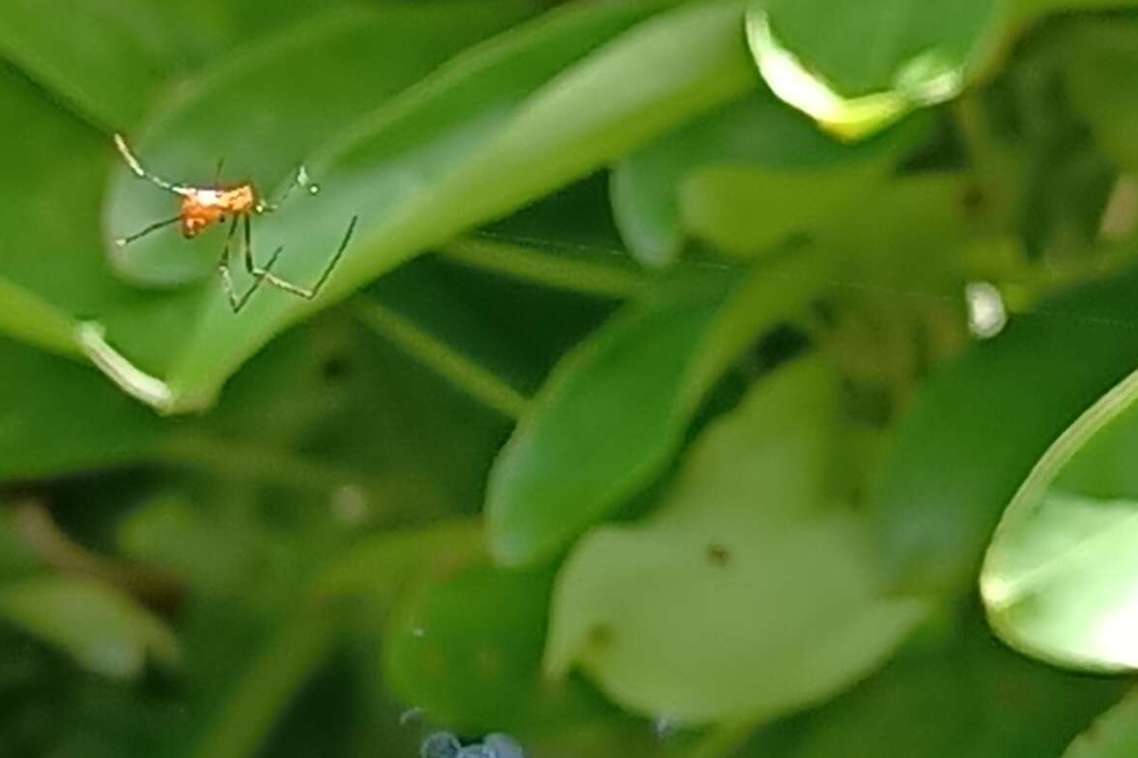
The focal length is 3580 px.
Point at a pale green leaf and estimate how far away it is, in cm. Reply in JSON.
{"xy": [735, 574], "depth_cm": 25.5}
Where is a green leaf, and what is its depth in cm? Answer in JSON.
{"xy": [481, 152], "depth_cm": 23.8}
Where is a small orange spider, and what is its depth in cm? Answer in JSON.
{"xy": [238, 228], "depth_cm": 25.2}
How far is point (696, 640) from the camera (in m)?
0.254
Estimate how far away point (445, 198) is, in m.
0.237
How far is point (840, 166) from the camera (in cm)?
25.0
